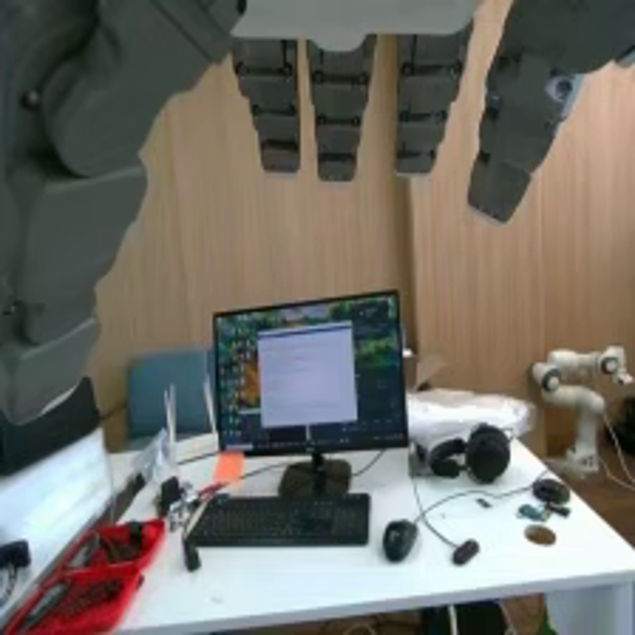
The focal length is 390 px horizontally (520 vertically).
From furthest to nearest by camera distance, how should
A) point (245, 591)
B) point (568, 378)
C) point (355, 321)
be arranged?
1. point (568, 378)
2. point (355, 321)
3. point (245, 591)

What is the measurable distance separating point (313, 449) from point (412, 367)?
1.30 m

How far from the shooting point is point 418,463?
3.769 ft

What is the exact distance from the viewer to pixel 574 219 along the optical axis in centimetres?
264.3

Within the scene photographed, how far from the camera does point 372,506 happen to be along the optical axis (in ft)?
3.26

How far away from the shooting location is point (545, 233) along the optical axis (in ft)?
8.62

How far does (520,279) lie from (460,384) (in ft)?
2.16

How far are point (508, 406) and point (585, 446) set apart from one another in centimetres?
172.0

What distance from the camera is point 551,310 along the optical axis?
2658 mm

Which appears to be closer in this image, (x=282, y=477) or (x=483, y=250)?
(x=282, y=477)

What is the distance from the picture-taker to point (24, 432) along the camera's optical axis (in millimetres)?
1059

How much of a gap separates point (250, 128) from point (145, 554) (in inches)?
89.40

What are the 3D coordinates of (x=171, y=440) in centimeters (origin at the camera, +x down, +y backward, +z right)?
(31.8, -130.9, -50.7)

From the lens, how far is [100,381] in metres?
2.81

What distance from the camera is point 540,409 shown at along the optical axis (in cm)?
262.7

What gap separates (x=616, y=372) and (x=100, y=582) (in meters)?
2.82

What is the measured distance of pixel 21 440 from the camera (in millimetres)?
1051

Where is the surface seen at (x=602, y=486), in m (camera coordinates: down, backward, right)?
(0.787, -2.363, 1.723)

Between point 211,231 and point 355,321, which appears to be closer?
point 355,321

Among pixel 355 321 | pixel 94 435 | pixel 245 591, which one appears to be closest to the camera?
pixel 245 591

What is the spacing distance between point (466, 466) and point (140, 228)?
2.50 meters

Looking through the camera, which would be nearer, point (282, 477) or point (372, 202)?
point (282, 477)

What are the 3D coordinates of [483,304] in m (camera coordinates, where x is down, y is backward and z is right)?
(-0.057, -2.569, 1.072)
